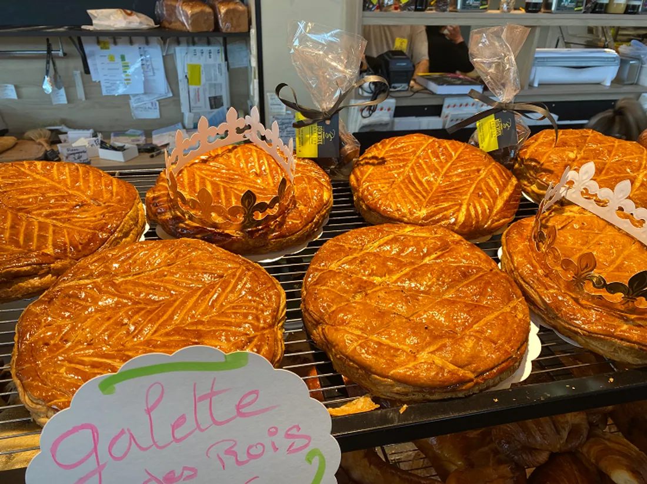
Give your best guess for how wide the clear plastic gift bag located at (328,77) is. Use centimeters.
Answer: about 8.6cm
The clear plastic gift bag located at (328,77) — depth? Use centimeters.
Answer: about 95.0cm
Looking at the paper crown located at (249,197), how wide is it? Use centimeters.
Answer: about 16.8cm
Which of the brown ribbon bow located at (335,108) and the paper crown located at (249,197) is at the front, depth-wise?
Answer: the paper crown
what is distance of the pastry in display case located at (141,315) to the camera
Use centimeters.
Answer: about 68.2cm
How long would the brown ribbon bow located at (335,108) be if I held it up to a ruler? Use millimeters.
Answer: about 147mm
